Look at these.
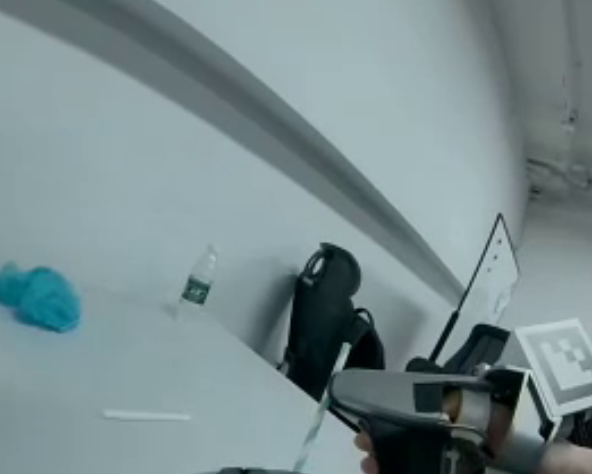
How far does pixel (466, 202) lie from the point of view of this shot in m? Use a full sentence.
From the viewpoint of this photo, pixel (466, 202) is 2.47 m away.
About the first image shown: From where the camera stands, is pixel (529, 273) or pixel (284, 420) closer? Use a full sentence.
Looking at pixel (529, 273) and pixel (284, 420), the camera sits closer to pixel (284, 420).
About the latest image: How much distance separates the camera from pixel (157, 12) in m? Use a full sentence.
Measured from the camera, pixel (157, 12) is 0.81 m away.
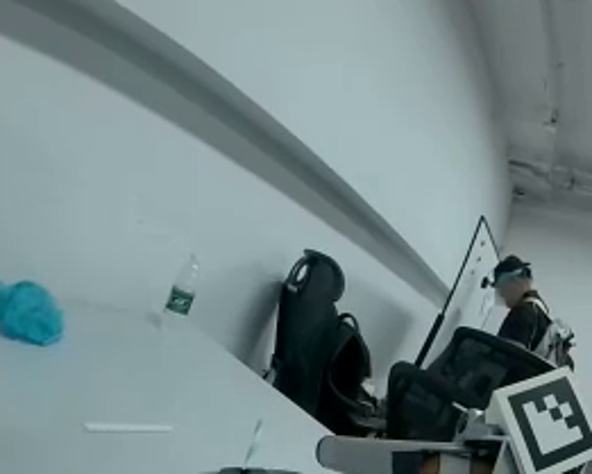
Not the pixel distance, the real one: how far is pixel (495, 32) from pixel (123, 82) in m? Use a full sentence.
As the crow flies, pixel (495, 32) to pixel (123, 82) is 2.58 m.
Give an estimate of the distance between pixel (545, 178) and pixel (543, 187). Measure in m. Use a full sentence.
The real-world distance between pixel (545, 178) and pixel (543, 187) is approximately 0.24 m.
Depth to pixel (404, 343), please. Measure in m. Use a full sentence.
In camera coordinates, pixel (404, 343) has a depth of 2.98 m.
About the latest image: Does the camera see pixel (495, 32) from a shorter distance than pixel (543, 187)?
yes
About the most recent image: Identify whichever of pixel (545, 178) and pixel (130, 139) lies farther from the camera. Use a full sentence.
Between pixel (545, 178) and pixel (130, 139), the greater distance from the camera belongs to pixel (545, 178).
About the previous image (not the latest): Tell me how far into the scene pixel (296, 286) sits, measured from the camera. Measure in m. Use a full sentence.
Pixel (296, 286) lies at roughly 1.55 m from the camera.
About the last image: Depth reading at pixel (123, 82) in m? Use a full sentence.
The estimated depth of pixel (123, 82) from the camera is 0.91 m.
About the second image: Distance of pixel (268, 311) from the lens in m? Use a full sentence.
The camera is separated from pixel (268, 311) by 1.57 m.
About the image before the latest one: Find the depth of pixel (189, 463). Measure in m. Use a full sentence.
Along the camera's viewing axis, pixel (189, 463) is 0.33 m out.
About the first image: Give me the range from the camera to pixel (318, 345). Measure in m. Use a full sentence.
The depth of pixel (318, 345) is 1.28 m.
